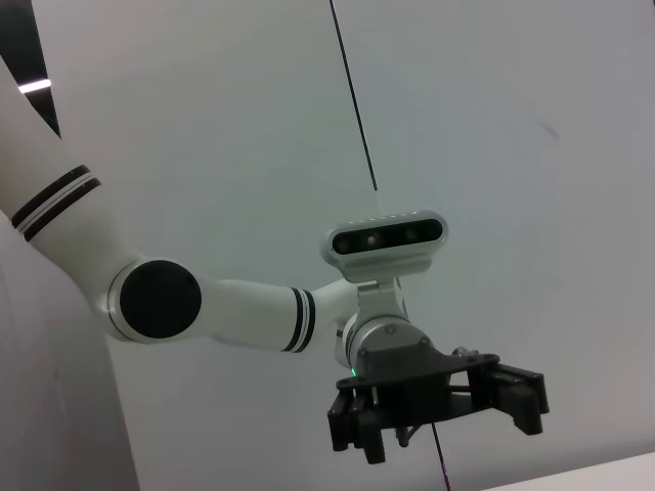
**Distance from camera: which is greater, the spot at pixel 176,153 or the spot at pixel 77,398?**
the spot at pixel 77,398

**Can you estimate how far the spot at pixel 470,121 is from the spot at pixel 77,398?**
84.1 centimeters

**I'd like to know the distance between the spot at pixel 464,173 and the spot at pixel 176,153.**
37.2 centimeters

